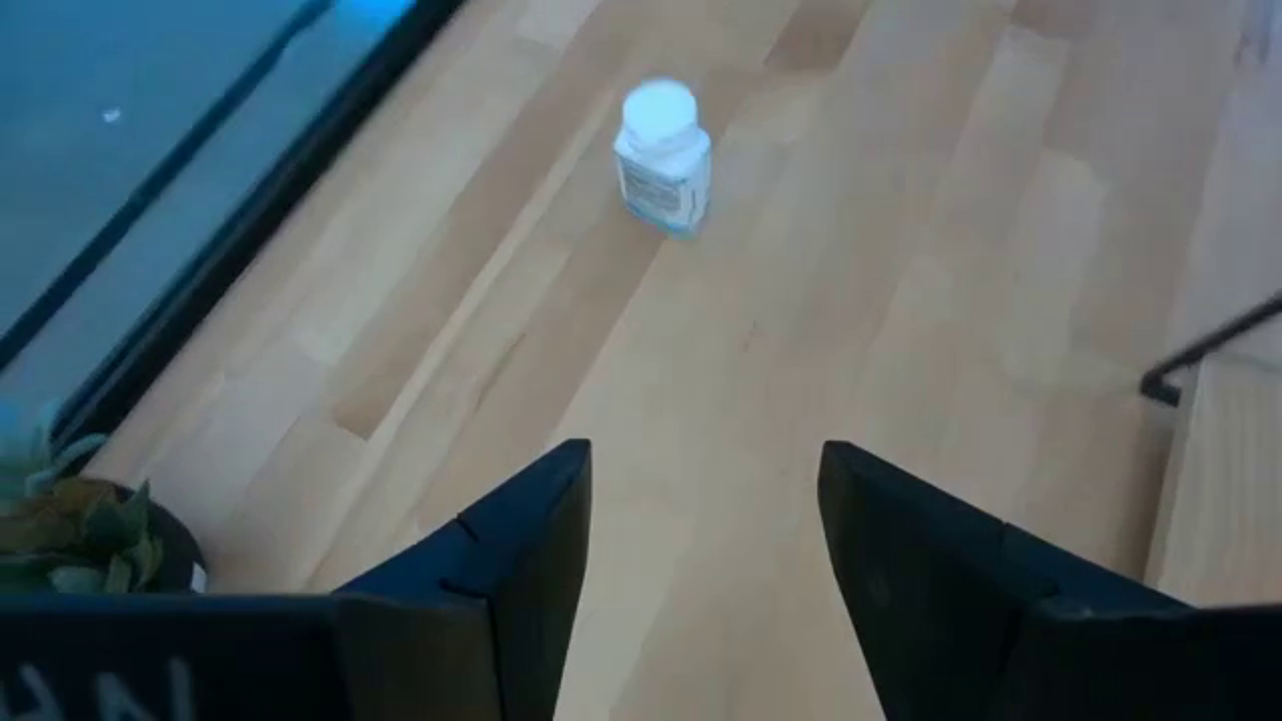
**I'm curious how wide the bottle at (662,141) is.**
5.1 cm

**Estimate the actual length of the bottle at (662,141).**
8.4 cm

